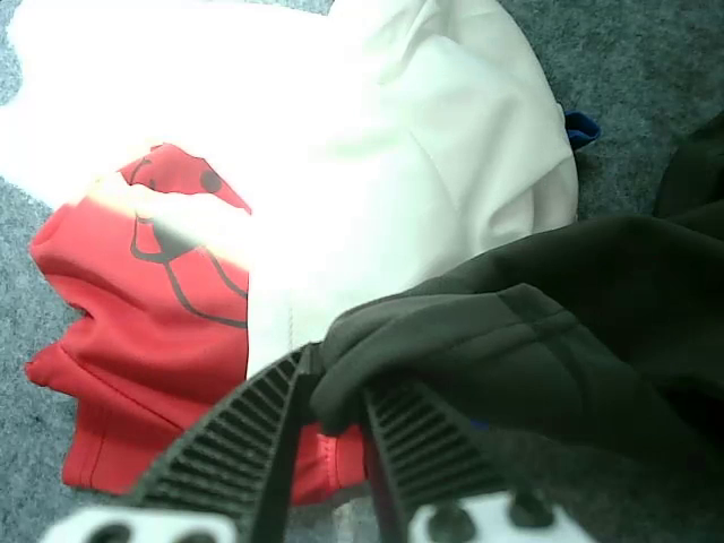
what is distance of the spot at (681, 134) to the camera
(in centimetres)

The depth is 24 centimetres.

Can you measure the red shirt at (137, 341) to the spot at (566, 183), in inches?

The distance is about 7 inches.

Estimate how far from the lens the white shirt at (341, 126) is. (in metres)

I'd estimate 0.19 metres.

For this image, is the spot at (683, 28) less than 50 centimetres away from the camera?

Yes

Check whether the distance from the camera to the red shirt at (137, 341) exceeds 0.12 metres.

Yes

